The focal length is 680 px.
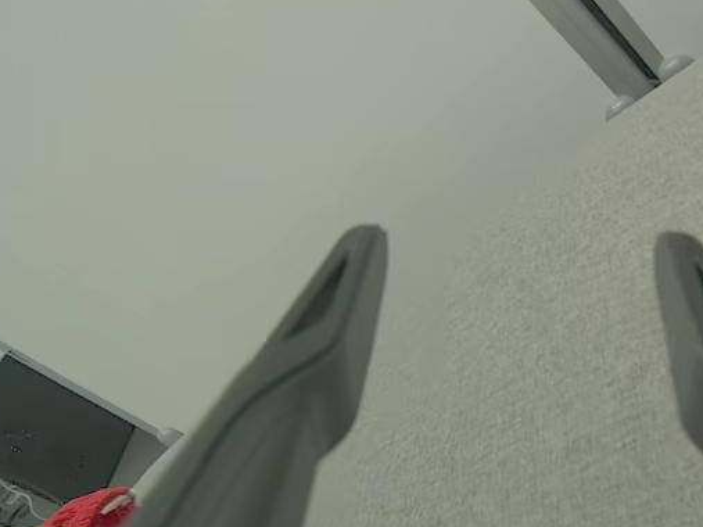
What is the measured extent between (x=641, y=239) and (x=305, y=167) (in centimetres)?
58.3

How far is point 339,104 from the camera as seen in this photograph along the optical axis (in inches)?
29.54

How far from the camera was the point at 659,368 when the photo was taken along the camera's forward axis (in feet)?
0.729

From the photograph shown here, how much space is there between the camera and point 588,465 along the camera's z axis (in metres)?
0.225

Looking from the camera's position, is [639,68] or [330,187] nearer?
[639,68]

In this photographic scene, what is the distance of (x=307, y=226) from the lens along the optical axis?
0.882m

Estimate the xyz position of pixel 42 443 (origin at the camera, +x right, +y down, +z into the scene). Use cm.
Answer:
(-84.8, 50.1, 221.0)

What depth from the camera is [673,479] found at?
0.194 meters

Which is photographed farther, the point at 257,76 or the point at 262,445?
the point at 257,76

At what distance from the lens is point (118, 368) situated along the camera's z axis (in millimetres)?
1174

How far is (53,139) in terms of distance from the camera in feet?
2.914

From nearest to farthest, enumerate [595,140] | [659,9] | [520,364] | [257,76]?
1. [520,364]
2. [595,140]
3. [659,9]
4. [257,76]

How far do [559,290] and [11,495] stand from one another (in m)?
2.145

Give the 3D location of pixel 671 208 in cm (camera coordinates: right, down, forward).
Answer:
(13.6, -2.3, 26.9)

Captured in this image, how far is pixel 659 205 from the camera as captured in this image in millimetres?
279

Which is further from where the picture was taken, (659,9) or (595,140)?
(659,9)

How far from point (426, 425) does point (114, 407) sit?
1025 millimetres

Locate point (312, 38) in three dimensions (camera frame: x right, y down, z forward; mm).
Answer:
(-39, -231, 707)

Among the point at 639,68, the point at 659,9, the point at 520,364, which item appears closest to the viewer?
the point at 520,364

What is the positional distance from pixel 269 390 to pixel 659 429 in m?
0.172

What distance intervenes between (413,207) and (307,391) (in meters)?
0.745

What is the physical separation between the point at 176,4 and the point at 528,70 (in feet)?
1.181

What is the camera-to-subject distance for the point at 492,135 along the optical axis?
72.4 centimetres
